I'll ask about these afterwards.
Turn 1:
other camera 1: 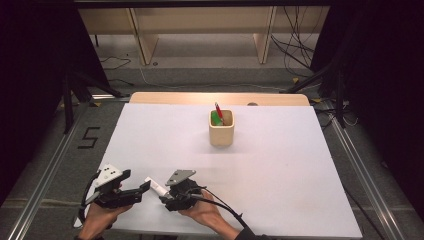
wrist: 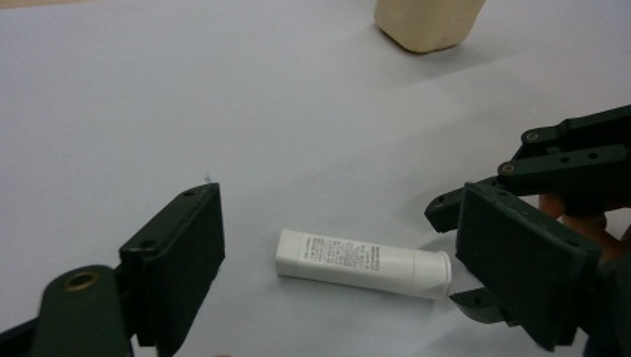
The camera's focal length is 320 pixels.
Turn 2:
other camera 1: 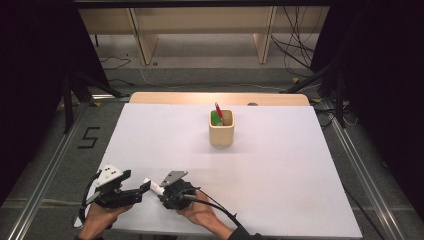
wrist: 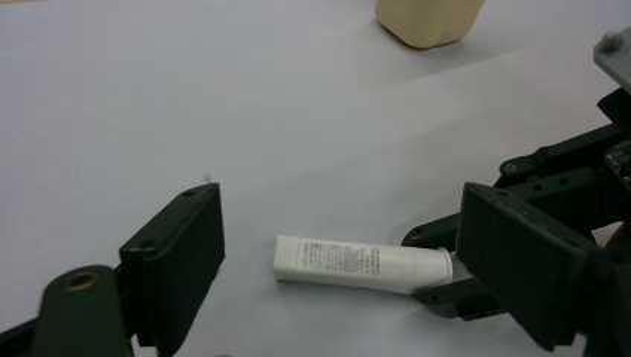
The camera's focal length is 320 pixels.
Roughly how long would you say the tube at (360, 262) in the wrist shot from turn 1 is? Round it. About 9 centimetres.
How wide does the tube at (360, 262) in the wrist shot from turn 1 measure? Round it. About 2 centimetres.
